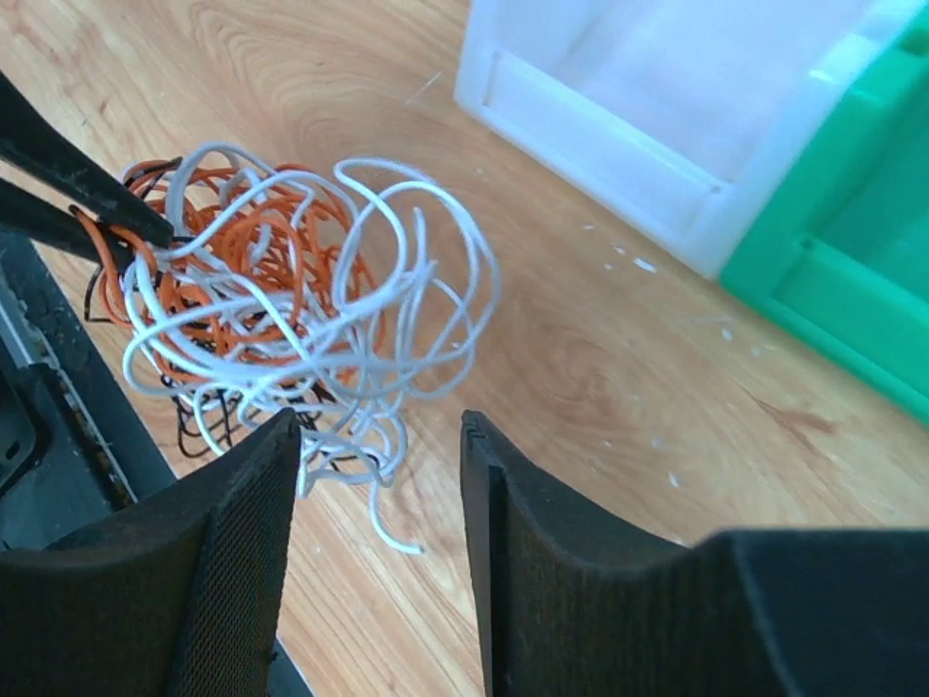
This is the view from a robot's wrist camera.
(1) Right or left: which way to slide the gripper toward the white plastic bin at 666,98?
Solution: Right
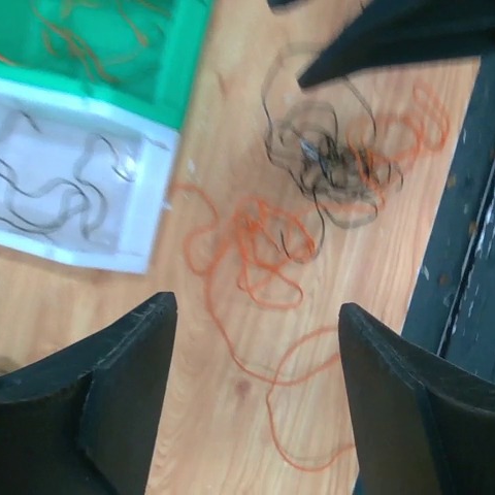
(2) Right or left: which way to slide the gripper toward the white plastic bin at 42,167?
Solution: Left
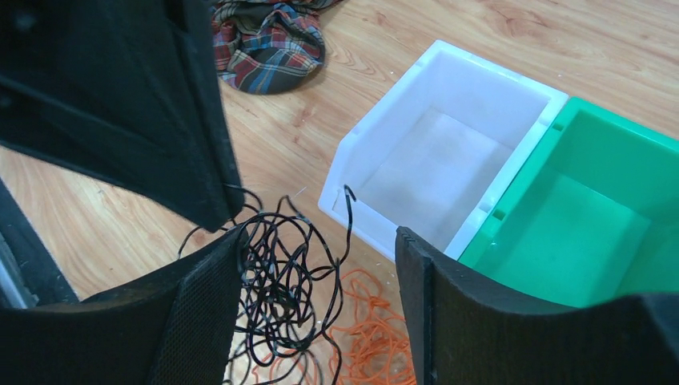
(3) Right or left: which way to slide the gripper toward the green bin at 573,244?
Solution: Right
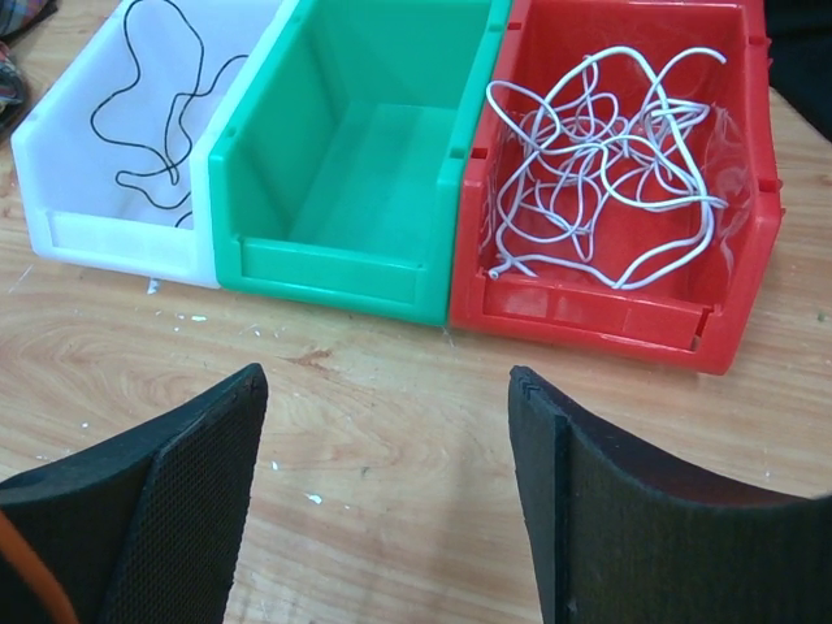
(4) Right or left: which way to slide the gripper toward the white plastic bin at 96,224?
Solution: Left
